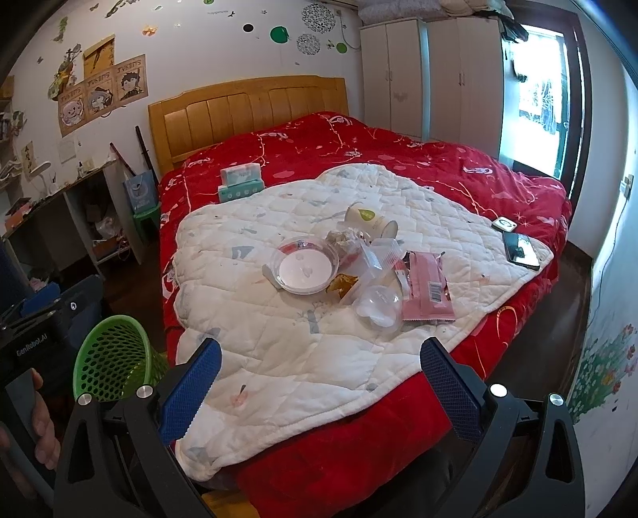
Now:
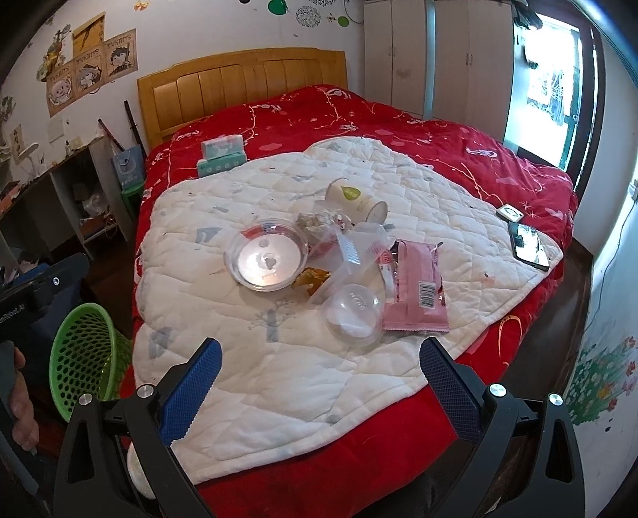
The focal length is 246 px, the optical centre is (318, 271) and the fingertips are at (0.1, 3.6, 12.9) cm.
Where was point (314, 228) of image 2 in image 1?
[343, 243]
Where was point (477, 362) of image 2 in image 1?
[480, 341]
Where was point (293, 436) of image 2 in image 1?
[342, 400]
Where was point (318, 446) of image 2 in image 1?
[362, 408]
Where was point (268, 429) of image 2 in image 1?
[322, 396]
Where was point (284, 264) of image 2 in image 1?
[319, 272]
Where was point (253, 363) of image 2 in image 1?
[299, 351]
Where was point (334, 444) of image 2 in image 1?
[374, 405]
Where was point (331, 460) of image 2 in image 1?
[373, 418]
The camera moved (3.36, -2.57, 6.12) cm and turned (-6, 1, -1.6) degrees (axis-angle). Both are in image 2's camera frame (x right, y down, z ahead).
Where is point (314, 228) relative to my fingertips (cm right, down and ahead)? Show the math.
In image 1: (343, 243)
Lens distortion: small
Corrected for the turn = (343, 243) rotated by (6, -1, 1.6) degrees = (340, 217)
Shift in x = 340 - 314 = 26 px
Pixels from centre = 340 - 318 = 22 px
Depth = (focal length · move right - pixels from centre · move ahead) / shift = (246 · 3.36 - 22 · 6.12) / 26 = (826.56 - 134.64) / 26 = 691.92 / 26 = 26.6 cm
Right of the camera = (x - centre x) · depth / focal length = (314 - 318) · 26.6 / 246 = -0.4 cm
Down from the camera = (y - centre y) · depth / focal length = (228 - 271) · 26.6 / 246 = -4.6 cm
Offset = (right, down, depth) - fingertips = (-0.4, -4.6, 26.6) - (0.1, 3.6, 12.9) = (-0.5, -8.2, 13.7) cm
If I closed now, would that point be between the fingertips? no
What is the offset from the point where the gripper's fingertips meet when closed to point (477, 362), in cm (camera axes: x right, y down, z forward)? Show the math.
In image 1: (480, 341)
Lens distortion: noticeable, but triangulation still works here
Corrected for the turn = (480, 341) rotated by (6, -1, 1.6) degrees = (468, 317)
Shift in y = 317 - 362 = -45 px
Pixels from centre = 317 - 271 = 46 px
Depth = (focal length · move down - pixels from centre · move ahead) / shift = (246 · (-2.57) - 46 · 6.12) / (-45) = (-632.22 - 281.52) / (-45) = -913.74 / (-45) = 20.3 cm
Right of the camera ≈ 16.6 cm
Down from the camera ≈ 9.4 cm
Offset = (right, down, depth) - fingertips = (16.6, 9.4, 20.3) - (0.1, 3.6, 12.9) = (16.5, 5.8, 7.4) cm
If I closed now, would that point be between the fingertips? no
